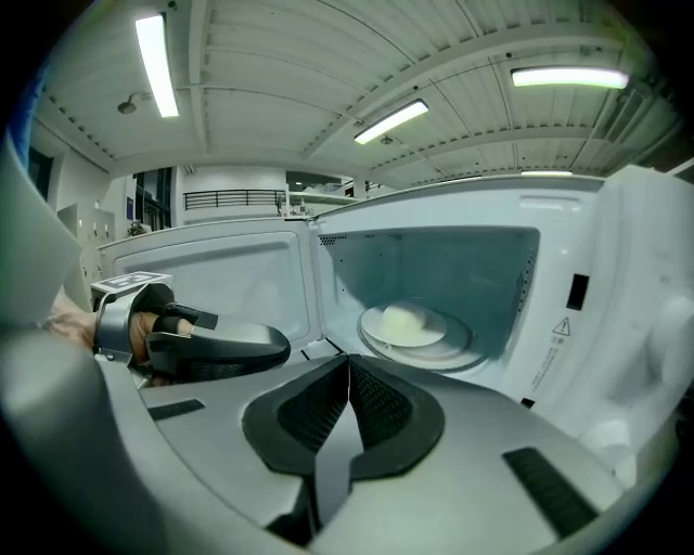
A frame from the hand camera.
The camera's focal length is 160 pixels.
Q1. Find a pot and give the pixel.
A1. There isn't a pot in this view.

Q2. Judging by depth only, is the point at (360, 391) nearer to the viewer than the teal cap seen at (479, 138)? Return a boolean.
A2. There isn't a teal cap in this view.

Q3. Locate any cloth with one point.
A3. I don't see any cloth in this image.

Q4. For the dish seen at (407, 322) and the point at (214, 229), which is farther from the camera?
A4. the dish seen at (407, 322)

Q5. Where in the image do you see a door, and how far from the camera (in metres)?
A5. (217, 271), 0.196 m

